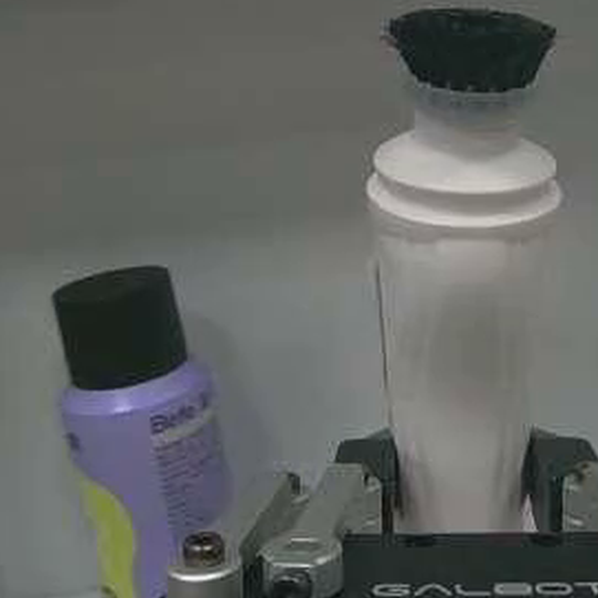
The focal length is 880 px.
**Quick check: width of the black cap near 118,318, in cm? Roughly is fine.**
3

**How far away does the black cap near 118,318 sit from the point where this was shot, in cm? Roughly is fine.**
24

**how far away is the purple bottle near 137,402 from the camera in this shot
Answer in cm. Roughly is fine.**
25

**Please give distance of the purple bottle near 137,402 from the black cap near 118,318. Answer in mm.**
24

